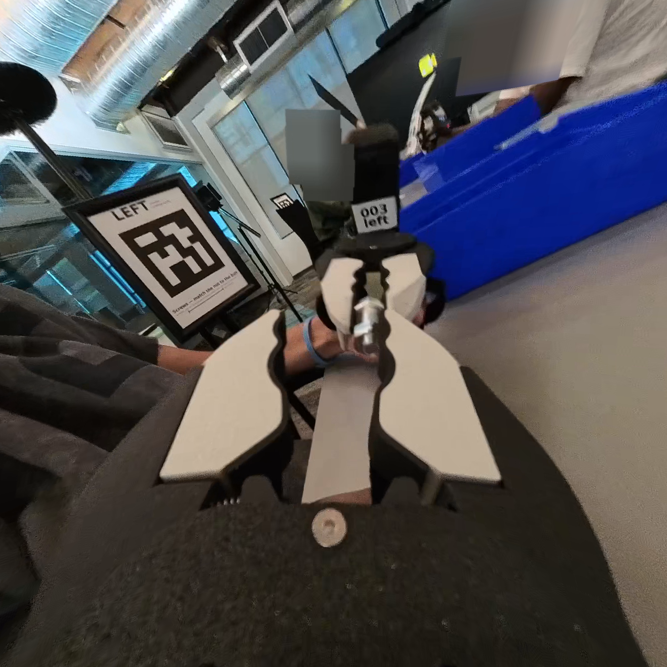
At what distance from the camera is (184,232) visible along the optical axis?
0.635 metres

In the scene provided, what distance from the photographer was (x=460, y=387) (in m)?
0.084

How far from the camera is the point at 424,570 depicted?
0.145 ft

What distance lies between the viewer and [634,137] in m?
0.265

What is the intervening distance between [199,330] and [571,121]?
2.454 ft

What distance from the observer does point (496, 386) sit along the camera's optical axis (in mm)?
224

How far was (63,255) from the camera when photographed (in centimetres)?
356.6

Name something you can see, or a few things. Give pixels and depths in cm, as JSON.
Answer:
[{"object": "bolt", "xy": [366, 324], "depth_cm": 14.7}]

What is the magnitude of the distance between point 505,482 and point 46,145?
201.4 cm

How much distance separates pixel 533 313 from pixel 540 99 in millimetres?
1075

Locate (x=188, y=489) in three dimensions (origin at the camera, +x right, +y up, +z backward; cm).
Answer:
(-3.0, -3.3, -5.8)

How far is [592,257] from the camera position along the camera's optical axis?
29.0 cm

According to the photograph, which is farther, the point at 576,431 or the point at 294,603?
the point at 576,431

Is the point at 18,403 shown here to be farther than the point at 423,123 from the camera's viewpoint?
No

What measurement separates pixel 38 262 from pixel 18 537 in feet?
15.903

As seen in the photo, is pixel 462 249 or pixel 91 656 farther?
pixel 462 249

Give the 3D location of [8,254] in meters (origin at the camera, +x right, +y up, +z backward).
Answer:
(-3.632, 0.882, -3.124)

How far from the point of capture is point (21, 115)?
1254mm
